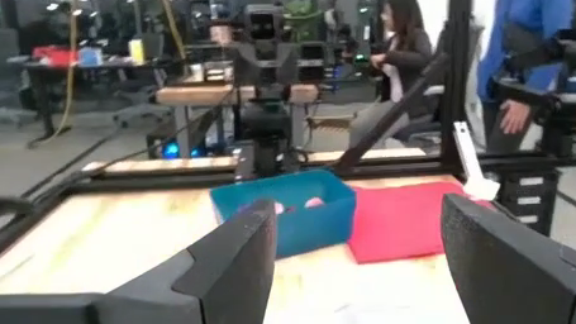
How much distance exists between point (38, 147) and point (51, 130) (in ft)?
1.185

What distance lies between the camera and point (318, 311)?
1.437ft

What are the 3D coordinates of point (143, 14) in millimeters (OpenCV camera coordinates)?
(-1461, -1503, 4204)

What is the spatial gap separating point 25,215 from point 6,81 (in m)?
4.459

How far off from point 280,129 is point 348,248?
0.288 metres

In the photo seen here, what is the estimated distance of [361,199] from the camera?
686 mm

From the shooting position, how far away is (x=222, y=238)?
8.1 cm

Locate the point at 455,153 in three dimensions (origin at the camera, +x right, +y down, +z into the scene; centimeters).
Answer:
(32.8, -1.6, 78.2)

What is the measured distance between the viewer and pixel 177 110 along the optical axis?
2059 mm

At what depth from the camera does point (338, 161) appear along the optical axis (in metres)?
0.781

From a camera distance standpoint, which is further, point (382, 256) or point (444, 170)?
point (444, 170)

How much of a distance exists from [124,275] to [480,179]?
1.899 feet

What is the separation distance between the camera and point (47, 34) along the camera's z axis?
13.932 feet

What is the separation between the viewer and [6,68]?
4.248 metres

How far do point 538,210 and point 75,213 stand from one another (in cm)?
87.7

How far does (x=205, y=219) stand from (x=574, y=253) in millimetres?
625

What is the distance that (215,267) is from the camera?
69mm

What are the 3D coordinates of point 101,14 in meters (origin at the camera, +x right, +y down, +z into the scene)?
(-1.872, -1.492, 4.196)

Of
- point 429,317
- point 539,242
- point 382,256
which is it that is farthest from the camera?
point 382,256

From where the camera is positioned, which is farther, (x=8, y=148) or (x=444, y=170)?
(x=8, y=148)

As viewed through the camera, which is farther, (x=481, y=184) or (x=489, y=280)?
(x=481, y=184)

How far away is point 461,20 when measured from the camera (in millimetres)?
712

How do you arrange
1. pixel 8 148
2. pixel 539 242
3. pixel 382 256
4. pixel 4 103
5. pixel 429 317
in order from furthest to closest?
pixel 4 103 → pixel 8 148 → pixel 382 256 → pixel 429 317 → pixel 539 242
